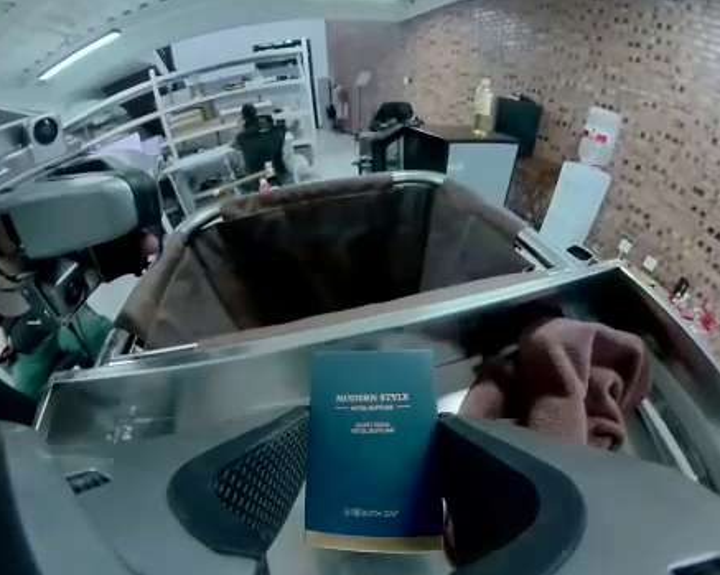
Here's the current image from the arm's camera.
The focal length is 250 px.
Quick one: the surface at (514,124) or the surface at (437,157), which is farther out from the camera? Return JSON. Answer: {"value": "surface at (514,124)"}
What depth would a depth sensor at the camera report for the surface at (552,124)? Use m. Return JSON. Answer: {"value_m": 2.58}
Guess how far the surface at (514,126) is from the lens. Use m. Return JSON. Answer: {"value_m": 2.58}
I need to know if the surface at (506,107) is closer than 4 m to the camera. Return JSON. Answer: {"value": true}
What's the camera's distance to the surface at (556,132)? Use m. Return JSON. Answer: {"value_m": 2.59}
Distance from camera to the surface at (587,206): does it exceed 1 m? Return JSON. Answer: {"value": true}
